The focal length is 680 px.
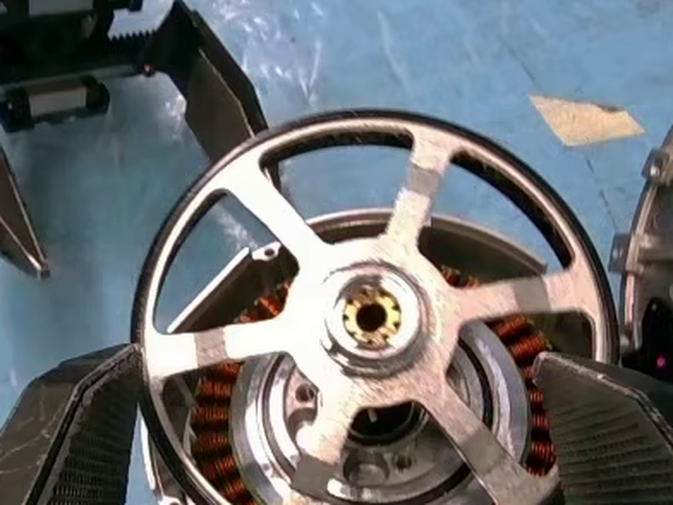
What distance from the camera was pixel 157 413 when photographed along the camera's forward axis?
4.48 inches

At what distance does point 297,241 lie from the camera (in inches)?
4.78

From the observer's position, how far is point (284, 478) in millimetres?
122

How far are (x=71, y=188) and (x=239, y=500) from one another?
0.144 metres

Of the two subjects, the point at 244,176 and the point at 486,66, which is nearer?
the point at 244,176

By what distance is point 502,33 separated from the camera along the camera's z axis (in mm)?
258

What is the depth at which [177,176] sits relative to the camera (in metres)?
0.222

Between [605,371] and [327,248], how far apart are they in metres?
0.049

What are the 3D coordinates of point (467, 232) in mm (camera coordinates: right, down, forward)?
(26, -4, 142)

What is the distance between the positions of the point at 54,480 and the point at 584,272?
95 mm

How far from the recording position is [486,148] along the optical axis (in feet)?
0.414

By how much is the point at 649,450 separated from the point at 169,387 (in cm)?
7.9

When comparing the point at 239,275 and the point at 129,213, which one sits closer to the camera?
the point at 239,275

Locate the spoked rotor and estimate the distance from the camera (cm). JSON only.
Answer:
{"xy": [380, 316], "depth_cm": 12.0}

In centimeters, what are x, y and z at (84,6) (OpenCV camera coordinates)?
(-7.2, -7.0, 19.0)

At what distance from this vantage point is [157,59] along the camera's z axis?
218mm

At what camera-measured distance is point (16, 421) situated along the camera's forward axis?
70mm

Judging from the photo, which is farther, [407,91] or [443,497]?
[407,91]
